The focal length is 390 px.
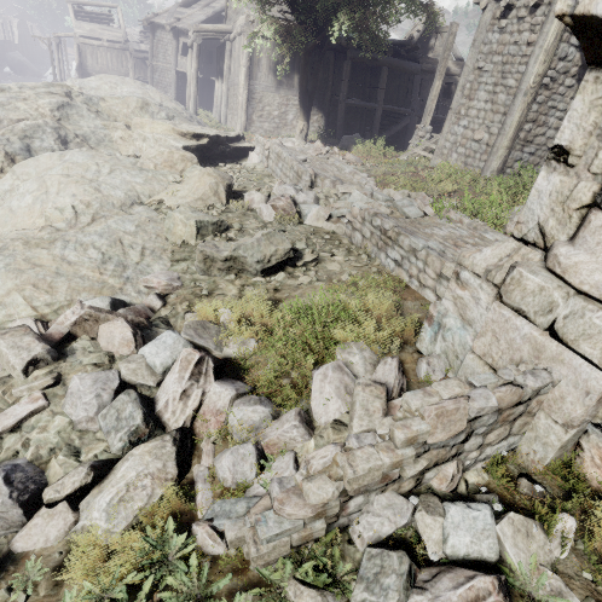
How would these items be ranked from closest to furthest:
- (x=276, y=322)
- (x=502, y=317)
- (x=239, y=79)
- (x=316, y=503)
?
(x=316, y=503), (x=502, y=317), (x=276, y=322), (x=239, y=79)

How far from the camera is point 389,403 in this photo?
2.95m

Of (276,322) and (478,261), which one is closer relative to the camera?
(478,261)

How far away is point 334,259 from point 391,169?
337 inches

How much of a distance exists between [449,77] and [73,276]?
28480 mm

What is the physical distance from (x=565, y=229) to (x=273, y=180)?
879 cm

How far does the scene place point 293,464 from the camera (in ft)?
8.61

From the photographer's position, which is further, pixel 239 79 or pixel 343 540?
pixel 239 79

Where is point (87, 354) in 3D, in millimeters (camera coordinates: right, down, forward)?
(-2081, 547, 3971)

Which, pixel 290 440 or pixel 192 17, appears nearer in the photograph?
pixel 290 440

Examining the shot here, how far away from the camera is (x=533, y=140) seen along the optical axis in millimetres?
11075

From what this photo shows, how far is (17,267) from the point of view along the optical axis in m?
5.11

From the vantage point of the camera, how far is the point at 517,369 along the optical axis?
2.44 m

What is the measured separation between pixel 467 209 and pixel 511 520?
5.62m

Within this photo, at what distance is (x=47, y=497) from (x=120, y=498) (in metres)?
0.55

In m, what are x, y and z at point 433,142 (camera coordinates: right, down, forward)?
(5.34, -6.29, 15.65)

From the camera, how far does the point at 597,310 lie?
7.20 ft

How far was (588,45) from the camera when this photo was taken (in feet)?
8.53

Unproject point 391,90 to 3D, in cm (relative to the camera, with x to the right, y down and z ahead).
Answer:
(584, -1330, 2542)

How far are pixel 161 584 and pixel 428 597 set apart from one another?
1.45m

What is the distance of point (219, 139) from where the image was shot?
13.1m

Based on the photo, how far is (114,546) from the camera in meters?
2.44

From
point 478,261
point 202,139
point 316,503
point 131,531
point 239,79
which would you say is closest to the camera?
point 316,503
